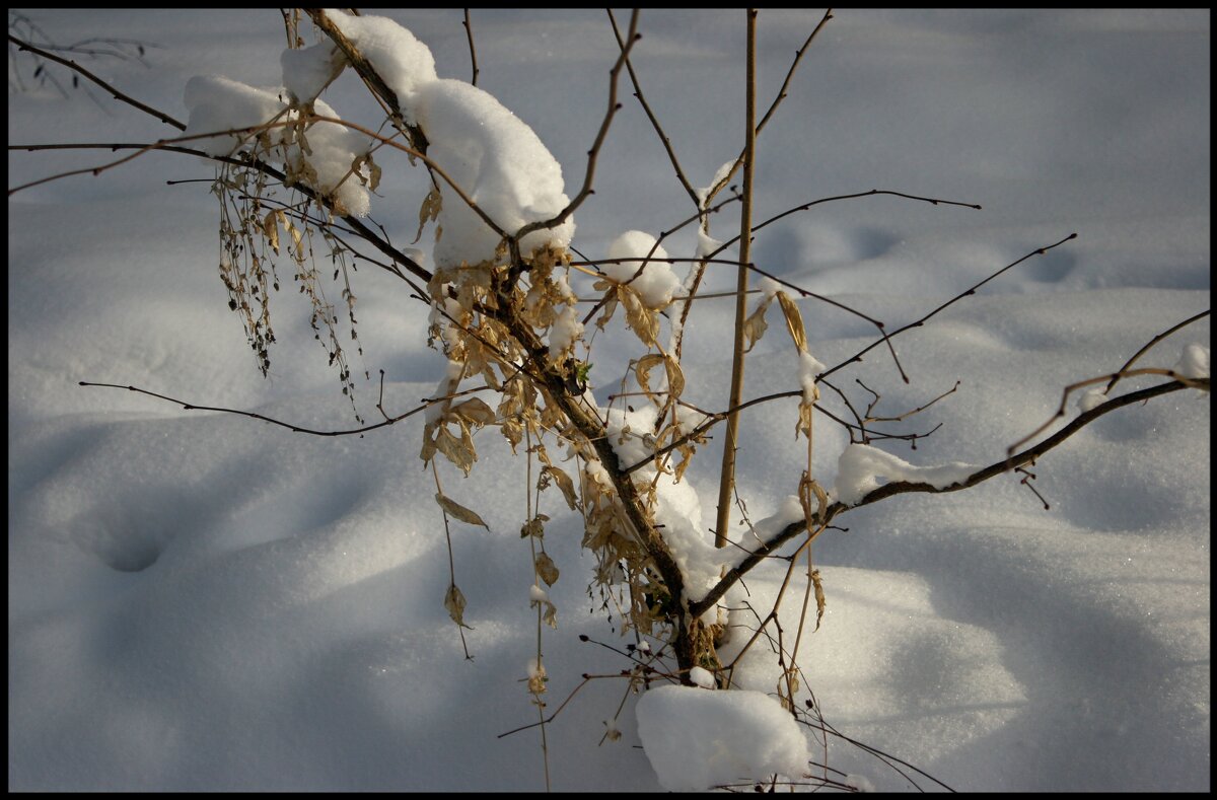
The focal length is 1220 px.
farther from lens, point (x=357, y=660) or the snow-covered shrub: Point (x=357, y=660)
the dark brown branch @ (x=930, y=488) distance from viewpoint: 99 centimetres
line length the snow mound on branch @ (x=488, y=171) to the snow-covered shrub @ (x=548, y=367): 17 centimetres
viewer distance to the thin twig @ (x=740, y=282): 103 centimetres
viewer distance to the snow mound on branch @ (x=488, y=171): 97 centimetres
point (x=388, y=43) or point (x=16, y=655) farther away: Point (x=16, y=655)
